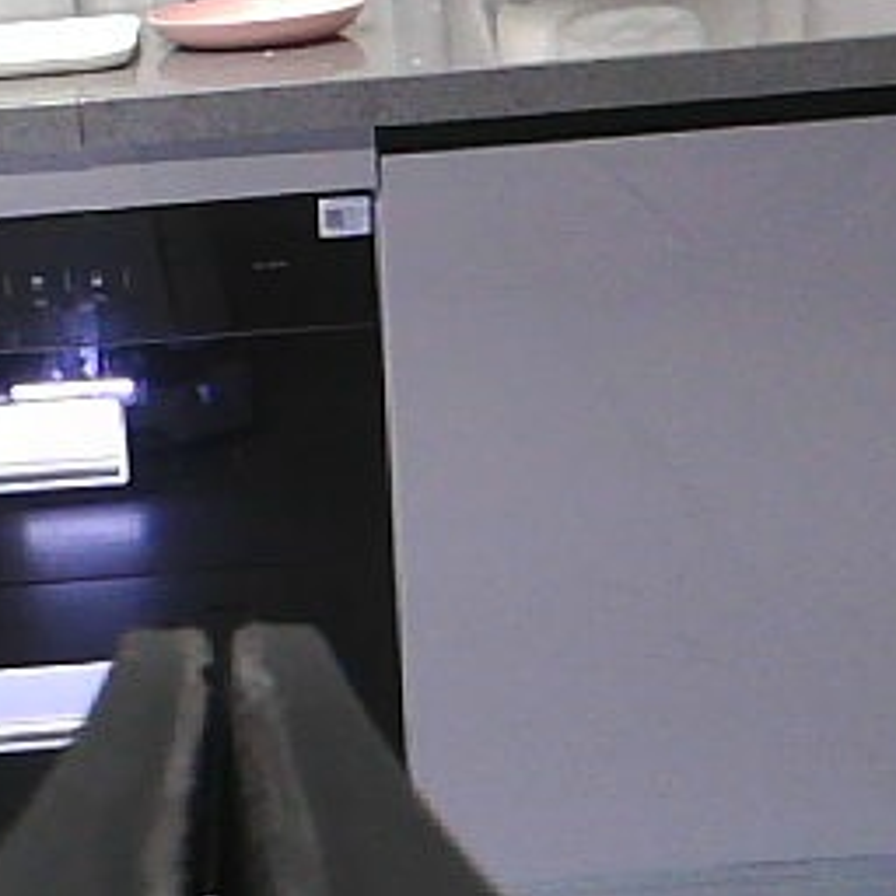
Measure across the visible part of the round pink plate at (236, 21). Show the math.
True size: about 18.4 cm
Edge pixels: (152, 25), (355, 16)
Size in pixels = sqrt((355 - 152)^2 + (25 - 16)^2) = 203 px
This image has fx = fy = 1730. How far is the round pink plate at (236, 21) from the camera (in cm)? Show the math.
Depth = focal length * true size / size in pixels = 1730 * 18.4 / 203 = 156.8 cm
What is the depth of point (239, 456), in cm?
143.1
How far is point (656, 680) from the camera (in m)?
1.490
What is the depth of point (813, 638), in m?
1.477
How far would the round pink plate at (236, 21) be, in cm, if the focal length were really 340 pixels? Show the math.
Depth = focal length * true size / size in pixels = 340 * 18.4 / 203 = 30.8 cm
